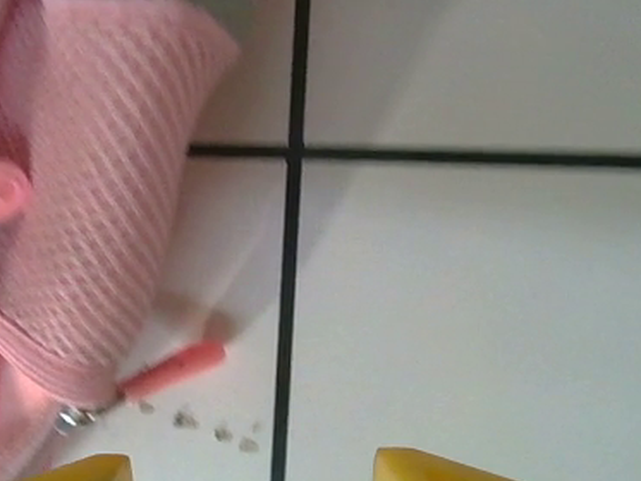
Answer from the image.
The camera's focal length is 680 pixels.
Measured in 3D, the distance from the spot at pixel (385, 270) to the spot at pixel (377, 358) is 21 mm.
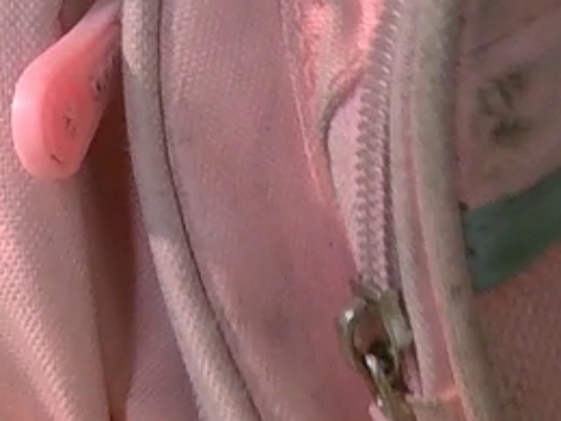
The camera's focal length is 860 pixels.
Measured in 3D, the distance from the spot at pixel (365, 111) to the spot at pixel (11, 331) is 51 mm.
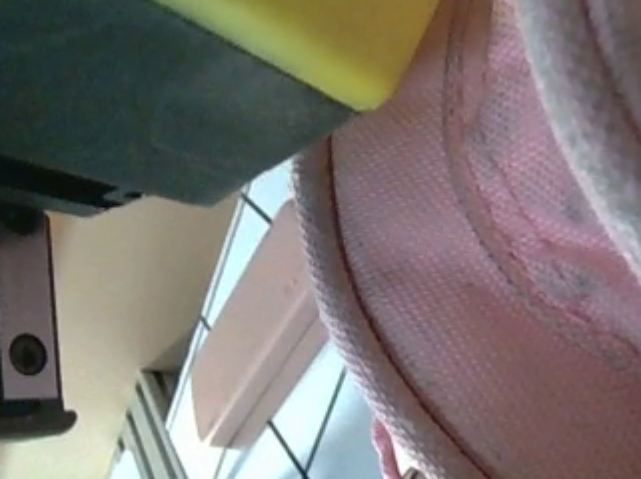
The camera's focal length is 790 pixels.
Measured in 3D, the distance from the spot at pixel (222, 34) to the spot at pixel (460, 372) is 47 mm.
